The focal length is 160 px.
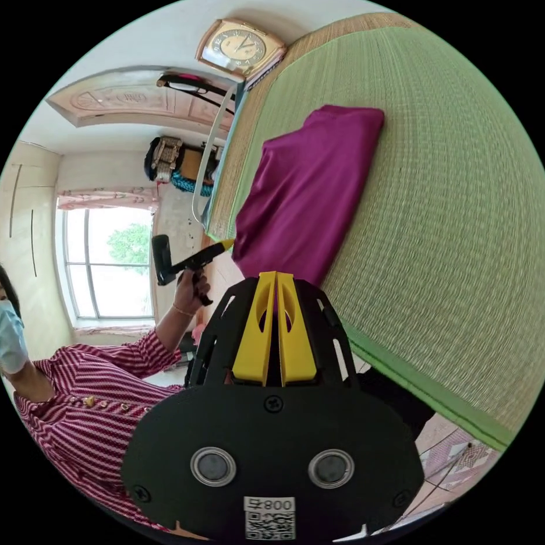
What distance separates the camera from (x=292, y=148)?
10.93 inches

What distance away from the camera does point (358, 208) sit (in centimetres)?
18.8

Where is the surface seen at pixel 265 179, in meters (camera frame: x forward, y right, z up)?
(0.327, -0.016, 0.203)

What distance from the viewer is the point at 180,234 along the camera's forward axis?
2.68 meters

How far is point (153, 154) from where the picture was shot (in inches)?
53.07

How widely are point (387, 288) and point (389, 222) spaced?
7.6cm

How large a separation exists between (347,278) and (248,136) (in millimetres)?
646

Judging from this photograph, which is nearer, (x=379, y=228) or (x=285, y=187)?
(x=379, y=228)

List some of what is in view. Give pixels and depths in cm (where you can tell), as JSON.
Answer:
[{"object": "striped sleeve", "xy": [145, 356]}, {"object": "mat", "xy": [447, 227]}, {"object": "shirt", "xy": [310, 191], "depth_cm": 24.8}]

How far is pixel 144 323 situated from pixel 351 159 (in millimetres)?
4237

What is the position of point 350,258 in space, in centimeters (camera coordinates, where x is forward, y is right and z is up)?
(19.3, 9.9, 1.8)

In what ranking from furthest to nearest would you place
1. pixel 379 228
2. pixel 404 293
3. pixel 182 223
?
pixel 182 223, pixel 379 228, pixel 404 293

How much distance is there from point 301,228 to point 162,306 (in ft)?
12.25

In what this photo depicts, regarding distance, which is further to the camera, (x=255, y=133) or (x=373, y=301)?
(x=255, y=133)

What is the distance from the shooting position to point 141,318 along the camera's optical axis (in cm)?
294.9

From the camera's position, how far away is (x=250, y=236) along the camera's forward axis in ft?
1.18

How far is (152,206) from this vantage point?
2160 millimetres

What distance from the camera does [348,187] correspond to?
19.3cm
